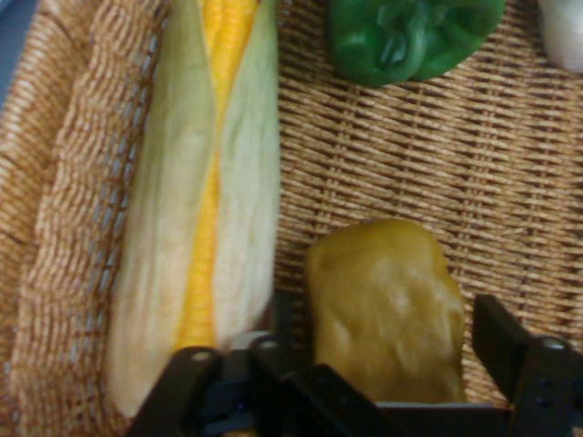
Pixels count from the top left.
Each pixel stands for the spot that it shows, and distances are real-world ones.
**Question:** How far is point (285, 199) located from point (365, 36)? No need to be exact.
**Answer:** 3 inches.

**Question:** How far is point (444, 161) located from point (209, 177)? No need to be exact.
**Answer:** 4 inches.

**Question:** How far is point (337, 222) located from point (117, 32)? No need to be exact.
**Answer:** 4 inches.

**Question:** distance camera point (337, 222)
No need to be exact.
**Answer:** 9 inches.

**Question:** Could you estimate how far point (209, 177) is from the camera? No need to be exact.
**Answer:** 7 inches.

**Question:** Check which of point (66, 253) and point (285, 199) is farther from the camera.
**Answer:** Point (285, 199).

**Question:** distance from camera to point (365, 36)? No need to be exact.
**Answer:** 8 inches.

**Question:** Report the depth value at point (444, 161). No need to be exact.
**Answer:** 9 inches.

